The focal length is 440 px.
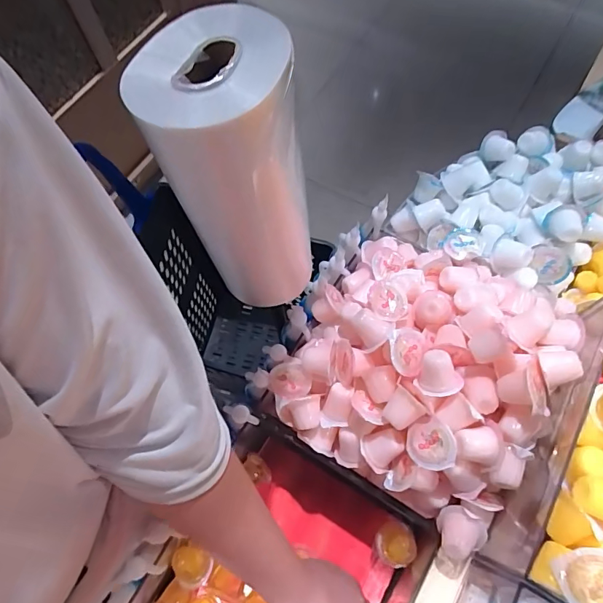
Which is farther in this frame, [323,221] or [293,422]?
[323,221]

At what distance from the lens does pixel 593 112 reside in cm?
78.4

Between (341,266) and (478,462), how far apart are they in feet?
0.90

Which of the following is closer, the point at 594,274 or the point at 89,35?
the point at 594,274

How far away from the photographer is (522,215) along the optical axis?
0.60 m

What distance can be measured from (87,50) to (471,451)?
5.095ft

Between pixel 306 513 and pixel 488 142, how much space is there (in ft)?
1.93

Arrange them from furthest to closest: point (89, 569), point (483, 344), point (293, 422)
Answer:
point (293, 422) → point (483, 344) → point (89, 569)

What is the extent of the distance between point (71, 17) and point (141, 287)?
1397mm

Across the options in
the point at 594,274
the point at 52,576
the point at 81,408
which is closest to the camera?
the point at 81,408

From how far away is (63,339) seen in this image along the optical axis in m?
0.24

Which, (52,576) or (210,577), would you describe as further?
(210,577)

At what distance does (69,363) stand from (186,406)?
3.61 inches

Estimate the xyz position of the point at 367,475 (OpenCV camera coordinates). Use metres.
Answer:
(0.074, 0.196, 0.497)

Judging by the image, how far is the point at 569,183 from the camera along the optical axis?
597 millimetres

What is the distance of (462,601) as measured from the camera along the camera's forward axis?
444 mm

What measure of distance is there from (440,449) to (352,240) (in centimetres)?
28.2

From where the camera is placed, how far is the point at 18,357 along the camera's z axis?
0.23 metres

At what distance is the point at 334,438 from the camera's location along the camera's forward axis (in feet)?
1.68

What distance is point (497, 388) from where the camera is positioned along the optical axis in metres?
0.44

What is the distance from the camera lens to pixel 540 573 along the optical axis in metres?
0.35

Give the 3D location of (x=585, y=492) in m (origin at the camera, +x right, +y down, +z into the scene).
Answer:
(0.227, 0.153, 0.353)

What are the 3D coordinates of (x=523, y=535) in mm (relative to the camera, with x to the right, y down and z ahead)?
(220, 231, 435)
